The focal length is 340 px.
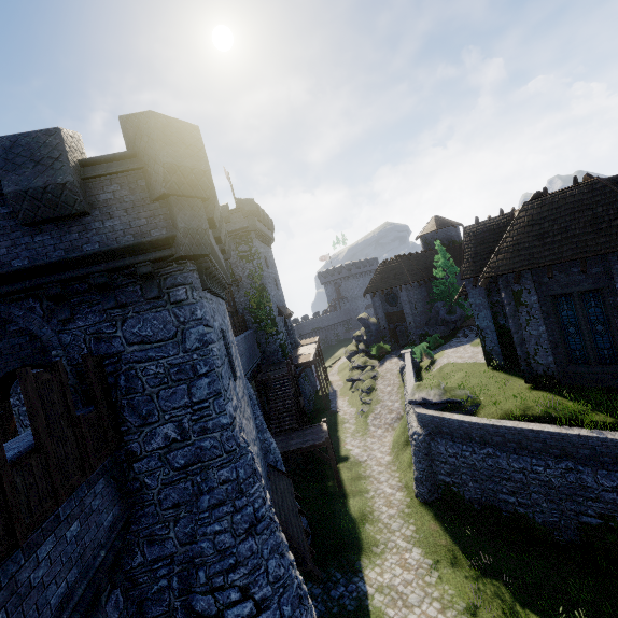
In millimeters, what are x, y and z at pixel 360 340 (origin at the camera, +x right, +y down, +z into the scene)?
(6624, 4118, 45553)

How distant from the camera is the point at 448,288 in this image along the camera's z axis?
3876cm

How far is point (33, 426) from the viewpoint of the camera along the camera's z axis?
524 centimetres

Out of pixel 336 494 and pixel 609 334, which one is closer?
pixel 609 334

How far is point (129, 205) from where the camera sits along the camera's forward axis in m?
7.73

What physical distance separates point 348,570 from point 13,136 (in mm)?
19115

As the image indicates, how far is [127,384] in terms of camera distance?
8122mm

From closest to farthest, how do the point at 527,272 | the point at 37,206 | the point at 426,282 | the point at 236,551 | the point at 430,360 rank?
the point at 37,206, the point at 236,551, the point at 527,272, the point at 430,360, the point at 426,282

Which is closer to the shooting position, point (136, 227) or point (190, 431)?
point (136, 227)

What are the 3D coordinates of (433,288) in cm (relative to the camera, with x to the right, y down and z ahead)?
(1362, -235, 3836)

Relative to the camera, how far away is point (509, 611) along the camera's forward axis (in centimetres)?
1215

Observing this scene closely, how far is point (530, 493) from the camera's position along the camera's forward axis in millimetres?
14065

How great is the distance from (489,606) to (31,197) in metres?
18.6

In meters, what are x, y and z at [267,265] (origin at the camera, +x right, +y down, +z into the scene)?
(-4.67, -4.89, 38.10)

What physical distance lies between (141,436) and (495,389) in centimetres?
1745

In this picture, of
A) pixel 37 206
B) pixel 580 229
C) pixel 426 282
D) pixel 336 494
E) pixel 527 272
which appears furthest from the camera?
pixel 426 282

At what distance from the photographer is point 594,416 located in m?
13.9

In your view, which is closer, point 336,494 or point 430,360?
point 336,494

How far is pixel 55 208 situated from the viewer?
717cm

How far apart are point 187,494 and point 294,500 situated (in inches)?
302

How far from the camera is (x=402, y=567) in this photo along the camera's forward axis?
15.1 metres

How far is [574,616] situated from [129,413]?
49.7ft

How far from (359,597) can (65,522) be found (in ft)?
43.1
